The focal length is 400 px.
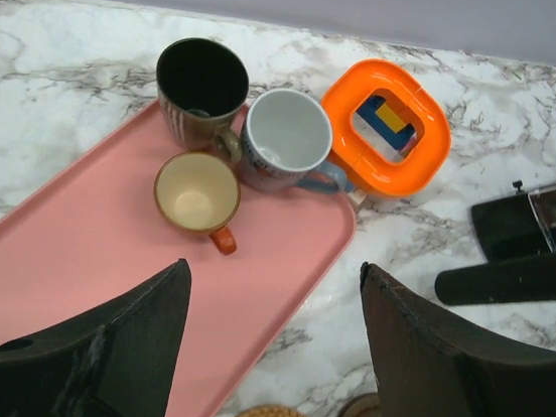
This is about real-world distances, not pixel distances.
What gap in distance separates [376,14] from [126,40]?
266mm

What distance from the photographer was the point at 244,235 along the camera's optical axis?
360mm

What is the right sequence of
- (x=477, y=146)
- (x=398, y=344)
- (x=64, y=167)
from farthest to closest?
(x=477, y=146) > (x=64, y=167) > (x=398, y=344)

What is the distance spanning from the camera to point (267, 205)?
1.226 ft

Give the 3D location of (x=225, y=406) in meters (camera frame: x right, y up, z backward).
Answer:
(-0.044, -0.163, -0.319)

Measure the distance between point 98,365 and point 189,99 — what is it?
0.305 metres

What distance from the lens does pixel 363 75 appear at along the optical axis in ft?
1.250

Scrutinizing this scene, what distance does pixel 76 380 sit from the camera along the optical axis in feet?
0.232

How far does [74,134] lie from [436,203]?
0.368 m

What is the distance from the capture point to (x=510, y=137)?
0.497 meters

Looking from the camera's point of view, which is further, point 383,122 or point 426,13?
point 426,13

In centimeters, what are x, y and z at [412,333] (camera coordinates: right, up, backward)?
(3.0, -2.8, -8.5)

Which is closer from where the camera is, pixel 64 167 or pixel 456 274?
pixel 64 167

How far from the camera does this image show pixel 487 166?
47.2cm

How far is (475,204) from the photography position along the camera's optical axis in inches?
17.25

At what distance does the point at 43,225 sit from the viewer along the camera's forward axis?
31.6 cm

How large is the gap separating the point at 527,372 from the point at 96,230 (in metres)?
0.334

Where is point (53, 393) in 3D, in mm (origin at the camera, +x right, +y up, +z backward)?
(-37, -30, -64)

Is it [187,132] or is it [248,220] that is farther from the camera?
[248,220]

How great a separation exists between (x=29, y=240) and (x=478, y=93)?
521mm

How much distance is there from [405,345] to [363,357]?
0.297 m

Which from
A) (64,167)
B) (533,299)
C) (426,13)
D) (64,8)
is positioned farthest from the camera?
(426,13)

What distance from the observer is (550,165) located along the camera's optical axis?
504 mm
